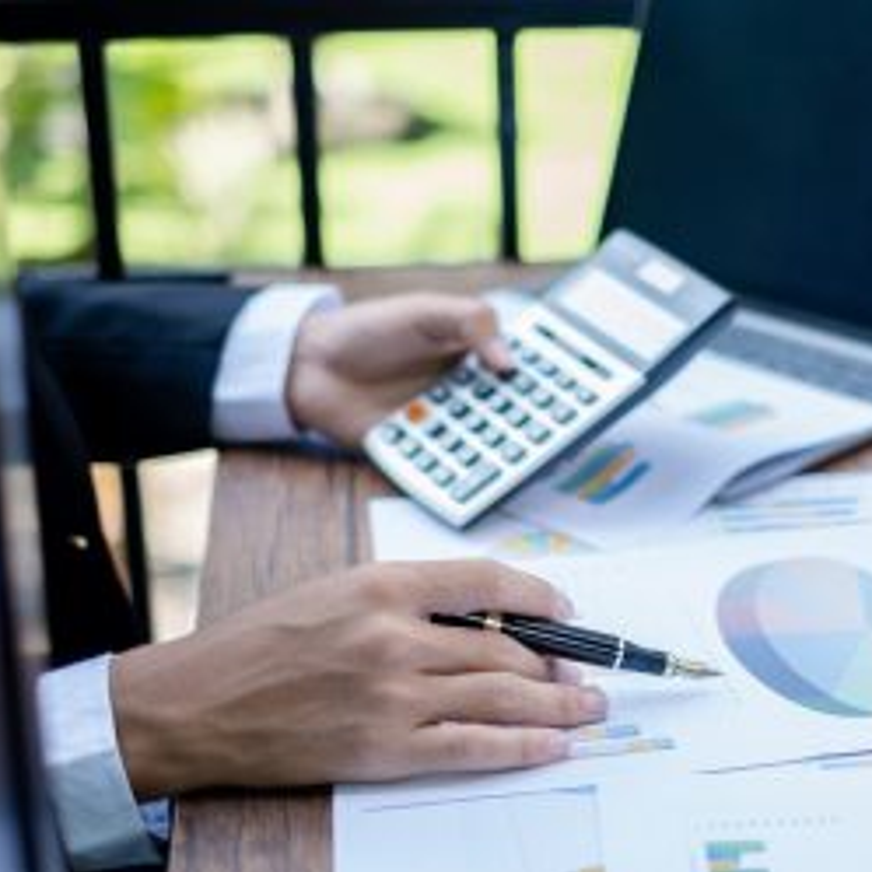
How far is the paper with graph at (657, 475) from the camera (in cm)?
126.1
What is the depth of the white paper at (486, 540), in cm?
120.8
